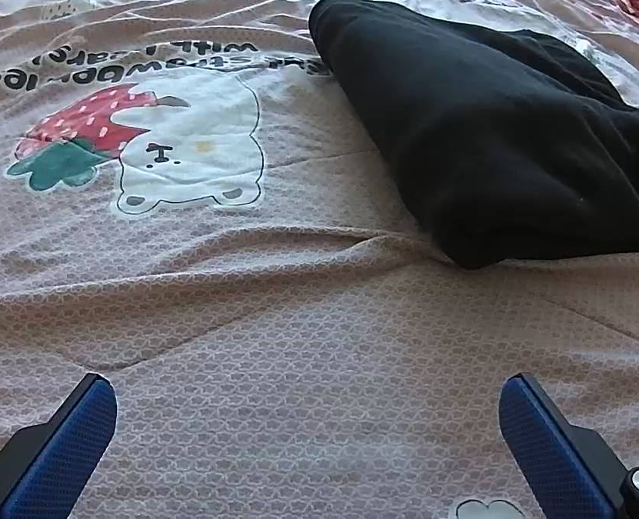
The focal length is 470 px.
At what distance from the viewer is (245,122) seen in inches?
10.82

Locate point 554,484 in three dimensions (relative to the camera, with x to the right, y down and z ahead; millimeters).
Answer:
(47, 45, 79)

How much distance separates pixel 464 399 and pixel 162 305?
11.5 cm

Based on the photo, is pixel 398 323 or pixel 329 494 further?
pixel 398 323

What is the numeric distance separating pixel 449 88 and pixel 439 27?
14.3 cm

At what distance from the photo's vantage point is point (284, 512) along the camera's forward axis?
0.12 meters

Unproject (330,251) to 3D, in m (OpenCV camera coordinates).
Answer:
(0.005, -0.003, 0.201)

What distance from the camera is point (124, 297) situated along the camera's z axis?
167 mm

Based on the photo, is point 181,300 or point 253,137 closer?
point 181,300

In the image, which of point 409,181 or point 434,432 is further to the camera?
point 409,181

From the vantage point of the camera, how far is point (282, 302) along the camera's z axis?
0.589 feet

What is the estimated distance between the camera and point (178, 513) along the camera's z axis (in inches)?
4.66

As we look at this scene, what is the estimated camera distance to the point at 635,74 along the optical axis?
46.2 cm

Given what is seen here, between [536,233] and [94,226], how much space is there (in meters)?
0.20

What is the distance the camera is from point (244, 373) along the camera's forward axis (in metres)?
0.16

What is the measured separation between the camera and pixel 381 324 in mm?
178

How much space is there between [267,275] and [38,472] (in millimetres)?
121
